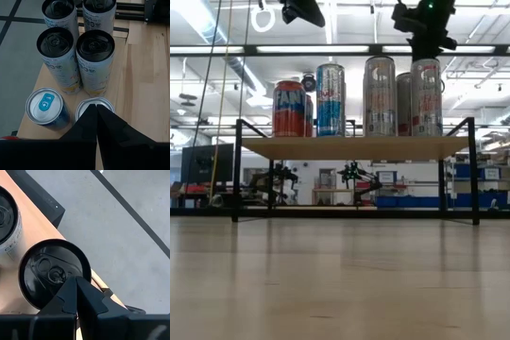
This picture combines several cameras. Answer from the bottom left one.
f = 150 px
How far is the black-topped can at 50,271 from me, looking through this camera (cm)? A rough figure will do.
11 centimetres
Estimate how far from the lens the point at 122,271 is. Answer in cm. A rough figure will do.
143 centimetres
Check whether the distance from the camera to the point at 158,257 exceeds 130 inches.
no
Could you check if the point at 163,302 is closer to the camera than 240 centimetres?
yes
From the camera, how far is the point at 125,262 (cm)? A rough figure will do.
146 centimetres
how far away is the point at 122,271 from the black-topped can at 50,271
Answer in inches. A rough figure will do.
54 inches
